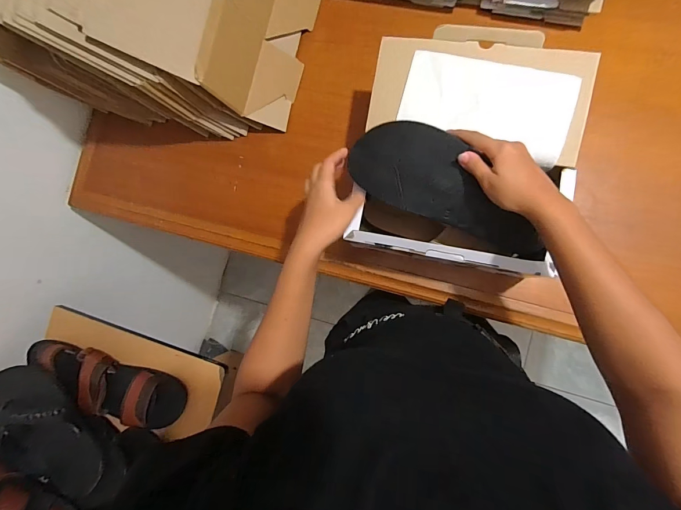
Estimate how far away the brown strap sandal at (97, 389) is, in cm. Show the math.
Opposite edges: (27, 359), (183, 413)
Actual size ≈ 30.8 cm
Size in pixels = sqrt((183 - 27)^2 + (413 - 359)^2) = 165 px
Focal length ≈ 340 px
Depth = focal length * actual size / size in pixels = 340 * 30.8 / 165 = 63.5 cm
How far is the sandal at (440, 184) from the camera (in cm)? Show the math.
Opposite edges: (348, 162), (542, 244)
Actual size ≈ 27.4 cm
Size in pixels = sqrt((542 - 348)^2 + (244 - 162)^2) = 211 px
Depth = focal length * actual size / size in pixels = 340 * 27.4 / 211 = 44.2 cm
